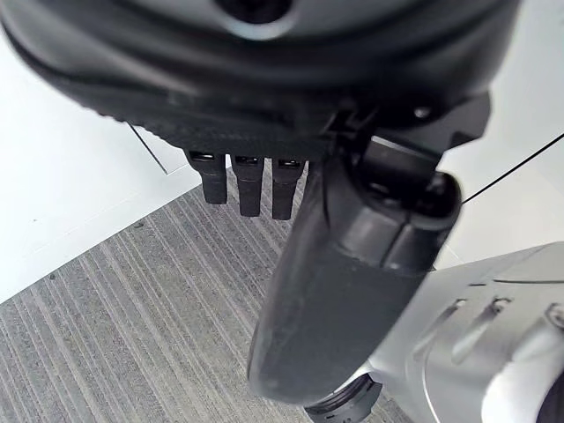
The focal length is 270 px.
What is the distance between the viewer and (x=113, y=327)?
0.64 m

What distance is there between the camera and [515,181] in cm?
41.8

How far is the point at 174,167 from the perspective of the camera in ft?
2.08

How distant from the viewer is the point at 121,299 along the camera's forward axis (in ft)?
2.17

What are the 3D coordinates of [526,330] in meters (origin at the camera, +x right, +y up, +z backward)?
(0.090, -0.042, -0.102)

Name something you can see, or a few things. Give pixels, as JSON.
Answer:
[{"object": "floor", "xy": [132, 335]}]

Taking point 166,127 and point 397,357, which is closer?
point 166,127

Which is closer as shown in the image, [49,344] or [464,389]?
[464,389]

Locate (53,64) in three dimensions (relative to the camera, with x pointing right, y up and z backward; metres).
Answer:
(-0.046, 0.030, -0.051)

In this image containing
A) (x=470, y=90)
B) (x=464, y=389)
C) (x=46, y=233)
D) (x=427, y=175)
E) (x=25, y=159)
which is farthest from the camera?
(x=46, y=233)

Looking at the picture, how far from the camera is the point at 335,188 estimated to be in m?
0.06

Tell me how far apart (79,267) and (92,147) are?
0.38 metres

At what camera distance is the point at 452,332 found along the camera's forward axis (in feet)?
0.48

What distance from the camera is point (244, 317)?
2.120 ft

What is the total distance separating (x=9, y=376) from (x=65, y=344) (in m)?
0.14

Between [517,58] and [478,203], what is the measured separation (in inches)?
10.49

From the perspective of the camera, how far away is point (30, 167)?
424 mm

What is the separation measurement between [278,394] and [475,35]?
12.8cm
